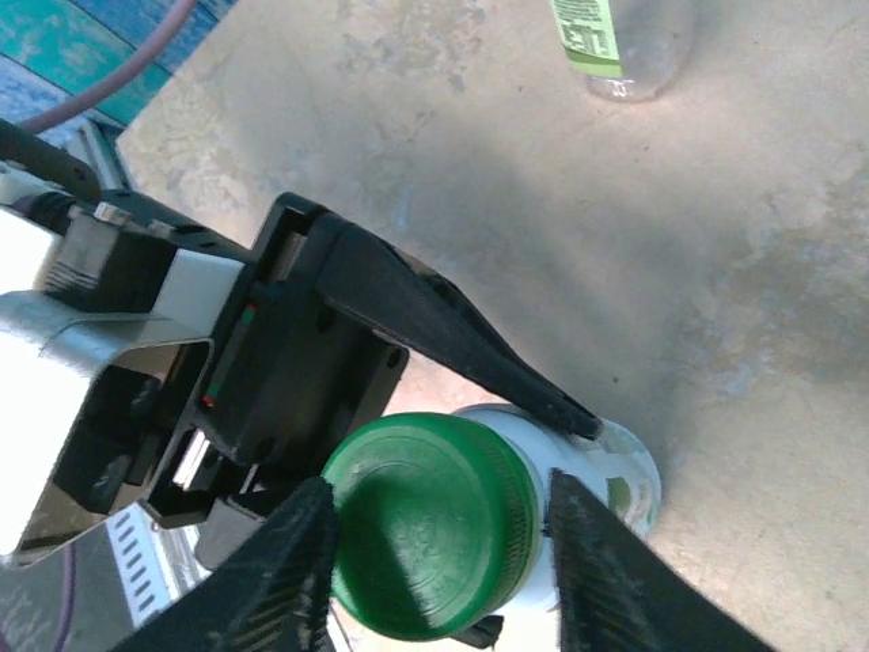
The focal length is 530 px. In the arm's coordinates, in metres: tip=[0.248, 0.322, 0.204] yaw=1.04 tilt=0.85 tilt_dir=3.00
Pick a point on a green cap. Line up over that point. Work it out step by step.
Green cap: at (436, 496)
Where the gripper would land: (442, 504)
Error right in the image ≈ -0.001 m
Error up in the image ≈ 0.001 m
Image right, in the arm's axes = (cos(yaw), sin(yaw)) = (cos(1.04), sin(1.04)) = (0.506, 0.862)
Image up, in the arm's axes = (-sin(yaw), cos(yaw)) = (-0.862, 0.506)
Move = error right × image right + error up × image up = -0.001 × (0.506, 0.862) + 0.001 × (-0.862, 0.506) = (-0.001, 0.000) m
Goal = tip + move = (0.248, 0.322) + (-0.001, 0.000) = (0.247, 0.322) m
Length of the move = √((-0.001)² + 0.000²) = 0.001 m
Lined up already (within 0.02 m)? 0.001 < 0.02, so yes
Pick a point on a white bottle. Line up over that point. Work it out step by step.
White bottle: at (629, 44)
Where the gripper would land: (442, 504)
Error right in the image ≈ 0.040 m
Error up in the image ≈ 0.254 m
Image right, in the arm's axes = (cos(yaw), sin(yaw)) = (cos(1.04), sin(1.04)) = (0.506, 0.862)
Image up, in the arm's axes = (-sin(yaw), cos(yaw)) = (-0.862, 0.506)
Move = error right × image right + error up × image up = 0.040 × (0.506, 0.862) + 0.254 × (-0.862, 0.506) = (-0.199, 0.163) m
Goal = tip + move = (0.248, 0.322) + (-0.199, 0.163) = (0.049, 0.485) m
Length of the move = √((-0.199)² + 0.163²) = 0.257 m
Lined up already (within 0.02 m)? 0.257 ≥ 0.02, so no
